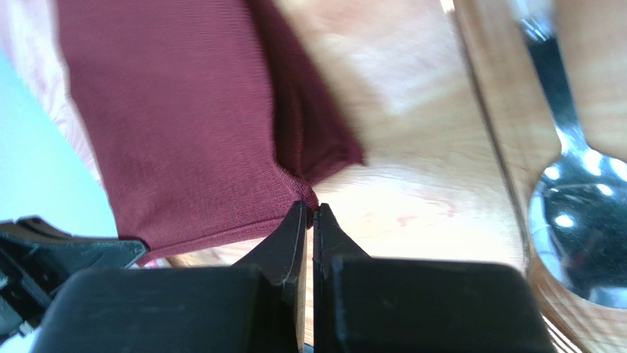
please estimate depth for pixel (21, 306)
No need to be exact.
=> Roughly 258 millimetres
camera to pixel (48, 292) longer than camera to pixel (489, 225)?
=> Yep
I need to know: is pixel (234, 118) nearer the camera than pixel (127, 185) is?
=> Yep
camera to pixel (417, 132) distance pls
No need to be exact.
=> Roughly 129 millimetres
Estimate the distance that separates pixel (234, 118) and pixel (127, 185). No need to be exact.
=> Roughly 160 millimetres
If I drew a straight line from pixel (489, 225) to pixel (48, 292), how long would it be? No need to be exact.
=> Roughly 338 millimetres
